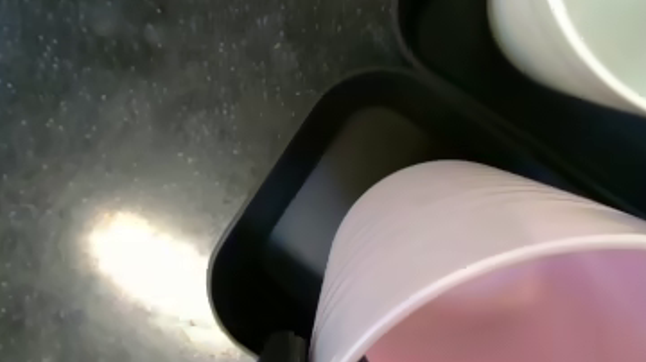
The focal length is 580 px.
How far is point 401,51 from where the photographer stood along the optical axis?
0.19m

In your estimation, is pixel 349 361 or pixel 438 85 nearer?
pixel 349 361

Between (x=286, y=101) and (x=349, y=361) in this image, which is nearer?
(x=349, y=361)

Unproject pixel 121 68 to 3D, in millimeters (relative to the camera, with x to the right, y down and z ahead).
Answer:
(-68, -38, 192)

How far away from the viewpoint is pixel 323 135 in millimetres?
192

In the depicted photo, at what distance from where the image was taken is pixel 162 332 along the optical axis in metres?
0.20

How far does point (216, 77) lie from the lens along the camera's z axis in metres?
0.19

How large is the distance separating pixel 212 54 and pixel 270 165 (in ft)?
0.14

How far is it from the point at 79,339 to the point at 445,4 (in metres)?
0.17

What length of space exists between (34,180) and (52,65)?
4.0cm

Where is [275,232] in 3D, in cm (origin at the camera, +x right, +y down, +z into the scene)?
(-1.6, 1.7, 19.6)

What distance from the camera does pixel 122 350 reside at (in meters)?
0.20

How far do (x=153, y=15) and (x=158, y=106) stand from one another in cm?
3.0

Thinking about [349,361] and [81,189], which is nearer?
[349,361]

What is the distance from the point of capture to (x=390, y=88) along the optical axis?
186 millimetres

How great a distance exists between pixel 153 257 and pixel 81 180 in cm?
3.6

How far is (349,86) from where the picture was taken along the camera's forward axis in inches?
7.35

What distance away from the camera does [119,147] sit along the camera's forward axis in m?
0.19

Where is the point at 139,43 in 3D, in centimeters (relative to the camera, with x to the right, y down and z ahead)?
(-6.2, -4.6, 19.1)

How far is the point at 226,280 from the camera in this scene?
0.20m

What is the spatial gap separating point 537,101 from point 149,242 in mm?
136
